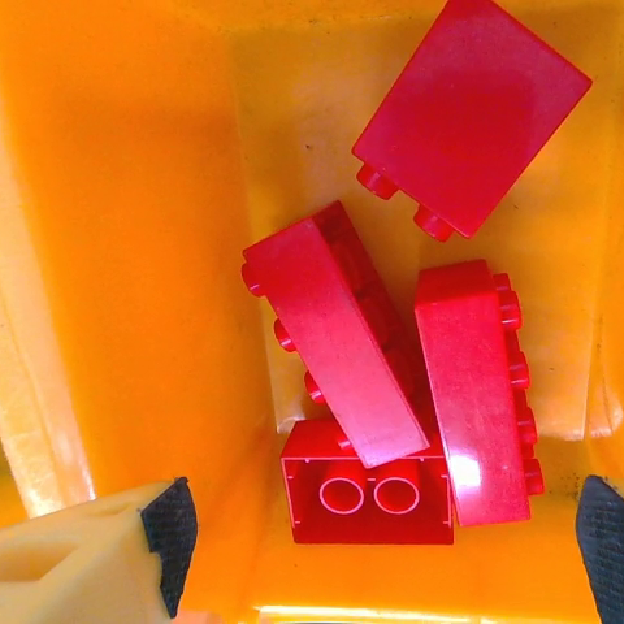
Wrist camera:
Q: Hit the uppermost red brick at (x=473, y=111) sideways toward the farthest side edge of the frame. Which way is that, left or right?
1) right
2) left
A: 2
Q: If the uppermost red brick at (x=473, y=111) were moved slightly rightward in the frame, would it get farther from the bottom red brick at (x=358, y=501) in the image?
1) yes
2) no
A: 1
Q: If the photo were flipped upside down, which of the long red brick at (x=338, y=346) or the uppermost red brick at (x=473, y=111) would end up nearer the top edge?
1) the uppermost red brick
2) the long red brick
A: 2
